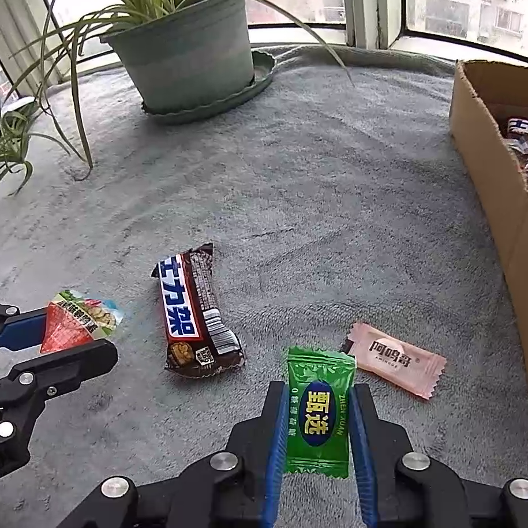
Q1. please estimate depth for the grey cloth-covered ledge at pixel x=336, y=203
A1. 21.7 cm

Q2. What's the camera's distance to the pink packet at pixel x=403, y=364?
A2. 15.9 cm

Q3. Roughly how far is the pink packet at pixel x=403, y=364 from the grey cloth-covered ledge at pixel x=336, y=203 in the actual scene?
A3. 11.1 cm

